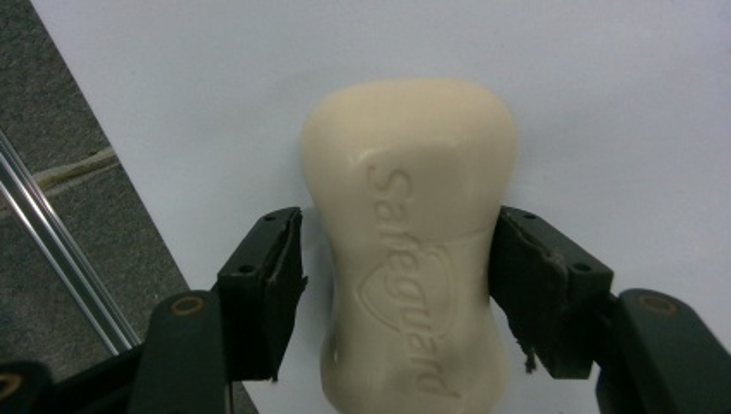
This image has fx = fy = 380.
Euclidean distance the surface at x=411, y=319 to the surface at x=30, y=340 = 1.261 m
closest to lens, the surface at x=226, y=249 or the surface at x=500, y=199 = the surface at x=500, y=199
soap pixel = x=412, y=250
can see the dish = NO
